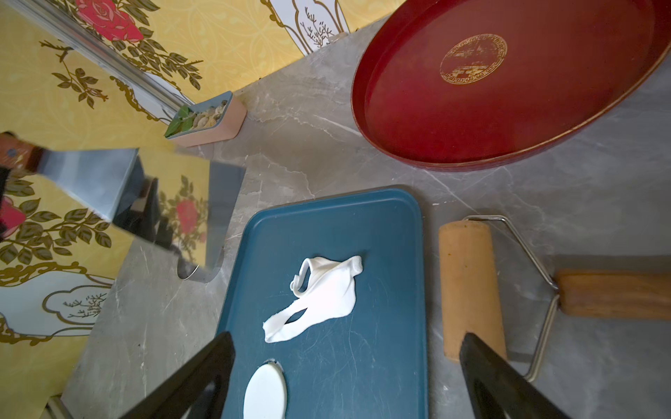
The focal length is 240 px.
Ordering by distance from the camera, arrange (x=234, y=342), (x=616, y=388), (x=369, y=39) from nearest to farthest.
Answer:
(x=616, y=388) < (x=234, y=342) < (x=369, y=39)

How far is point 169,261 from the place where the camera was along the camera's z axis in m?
0.474

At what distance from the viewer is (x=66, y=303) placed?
53.9 cm

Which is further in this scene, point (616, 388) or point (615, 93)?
point (615, 93)

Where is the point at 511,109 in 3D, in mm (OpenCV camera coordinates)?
(170, -95, 238)

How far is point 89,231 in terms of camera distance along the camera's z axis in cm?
56.7

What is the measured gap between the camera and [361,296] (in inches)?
9.54

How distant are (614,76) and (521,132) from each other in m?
0.077

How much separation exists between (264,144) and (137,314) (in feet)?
1.307

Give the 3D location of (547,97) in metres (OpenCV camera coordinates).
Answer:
(0.195, -0.101, 0.224)

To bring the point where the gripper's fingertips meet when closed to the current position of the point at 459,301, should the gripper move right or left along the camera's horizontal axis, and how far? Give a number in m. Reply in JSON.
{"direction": "right", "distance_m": 0.083}

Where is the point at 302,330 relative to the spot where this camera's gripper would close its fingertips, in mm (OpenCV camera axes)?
(-45, 72, 165)

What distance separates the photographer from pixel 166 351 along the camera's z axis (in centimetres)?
37.8

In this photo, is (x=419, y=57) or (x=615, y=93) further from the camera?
(x=419, y=57)

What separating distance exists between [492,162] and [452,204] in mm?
49

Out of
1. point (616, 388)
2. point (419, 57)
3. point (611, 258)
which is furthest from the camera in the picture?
point (419, 57)

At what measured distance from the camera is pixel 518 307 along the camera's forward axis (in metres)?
0.181

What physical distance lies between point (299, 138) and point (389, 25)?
0.691 feet

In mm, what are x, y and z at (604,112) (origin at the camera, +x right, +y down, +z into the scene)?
(197, -69, 177)

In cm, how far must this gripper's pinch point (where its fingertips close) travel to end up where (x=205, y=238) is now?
12.6

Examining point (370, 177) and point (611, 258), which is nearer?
point (611, 258)

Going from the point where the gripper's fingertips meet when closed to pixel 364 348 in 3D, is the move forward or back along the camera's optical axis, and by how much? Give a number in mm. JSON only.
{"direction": "forward", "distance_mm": 127}

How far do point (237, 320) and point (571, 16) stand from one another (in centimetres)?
50.4

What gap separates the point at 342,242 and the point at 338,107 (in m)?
0.219

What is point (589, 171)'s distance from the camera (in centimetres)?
19.1

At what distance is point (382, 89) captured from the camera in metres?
0.344

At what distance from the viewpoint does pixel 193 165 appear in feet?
0.621
